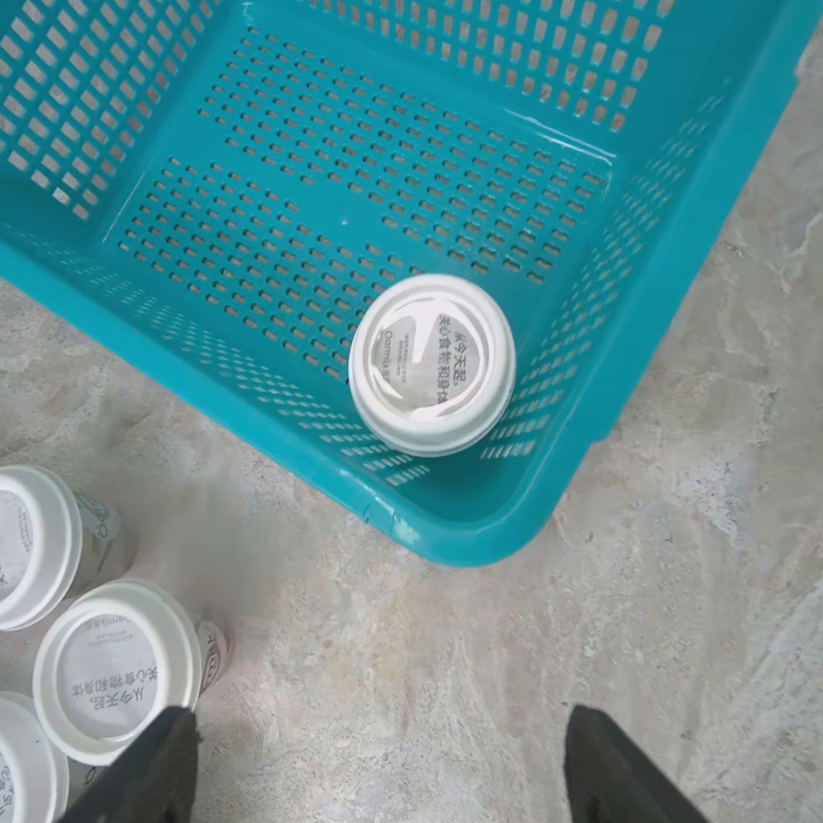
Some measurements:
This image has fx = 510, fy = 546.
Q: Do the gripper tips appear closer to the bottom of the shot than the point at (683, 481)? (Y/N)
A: Y
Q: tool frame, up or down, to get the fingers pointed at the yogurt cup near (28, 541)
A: down
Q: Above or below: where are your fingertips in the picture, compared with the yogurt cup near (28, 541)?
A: below
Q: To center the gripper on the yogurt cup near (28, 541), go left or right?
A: left
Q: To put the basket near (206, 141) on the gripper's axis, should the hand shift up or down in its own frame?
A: up
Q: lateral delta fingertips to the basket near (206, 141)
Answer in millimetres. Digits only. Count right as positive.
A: -122
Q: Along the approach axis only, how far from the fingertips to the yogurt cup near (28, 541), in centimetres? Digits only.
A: 13.0
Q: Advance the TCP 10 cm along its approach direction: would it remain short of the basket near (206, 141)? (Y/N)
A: Y
